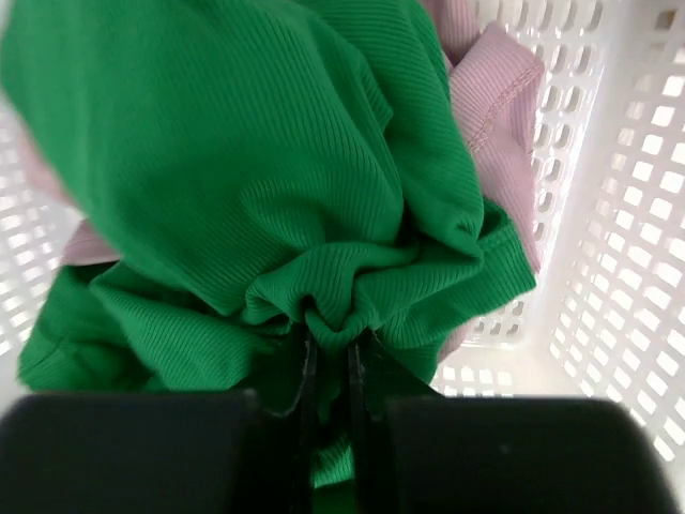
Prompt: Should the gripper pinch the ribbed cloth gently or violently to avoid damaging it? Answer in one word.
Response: Gently

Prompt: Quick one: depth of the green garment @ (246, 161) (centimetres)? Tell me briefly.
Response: Its depth is about 10.3 cm.

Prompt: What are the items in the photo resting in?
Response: A white plastic basket with holes

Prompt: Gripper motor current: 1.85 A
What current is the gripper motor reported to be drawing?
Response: 1.85 A

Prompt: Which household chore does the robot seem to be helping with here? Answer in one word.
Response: Laundry

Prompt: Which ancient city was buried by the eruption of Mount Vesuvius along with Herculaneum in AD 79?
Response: Pompeii

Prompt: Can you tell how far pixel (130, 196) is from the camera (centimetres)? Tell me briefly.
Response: 11.0 cm, roughly.

